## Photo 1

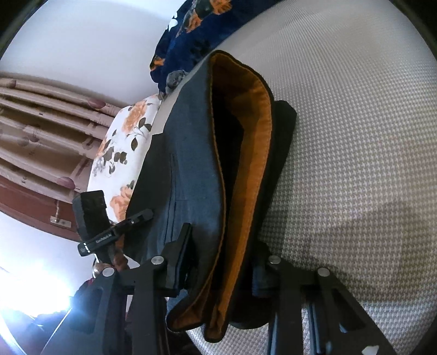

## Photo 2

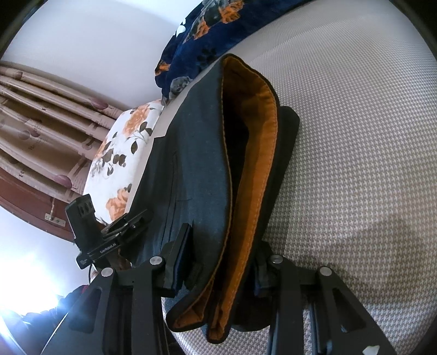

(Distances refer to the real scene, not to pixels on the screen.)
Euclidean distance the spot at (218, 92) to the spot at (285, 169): 6.6 cm.
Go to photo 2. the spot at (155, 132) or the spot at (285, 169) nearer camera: The spot at (285, 169).
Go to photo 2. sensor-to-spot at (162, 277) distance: 6.9 cm.
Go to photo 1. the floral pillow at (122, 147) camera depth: 62.7 cm.
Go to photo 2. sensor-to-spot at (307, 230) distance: 8.6 cm.
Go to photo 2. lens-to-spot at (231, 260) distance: 8.3 cm.
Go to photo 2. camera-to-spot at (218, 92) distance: 8.8 cm.
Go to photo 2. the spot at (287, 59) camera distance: 14.6 cm.
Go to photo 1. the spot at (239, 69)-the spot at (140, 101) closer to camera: The spot at (239, 69).
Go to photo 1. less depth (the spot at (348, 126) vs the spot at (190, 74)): The spot at (348, 126).
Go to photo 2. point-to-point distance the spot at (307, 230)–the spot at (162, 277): 8.2 cm.
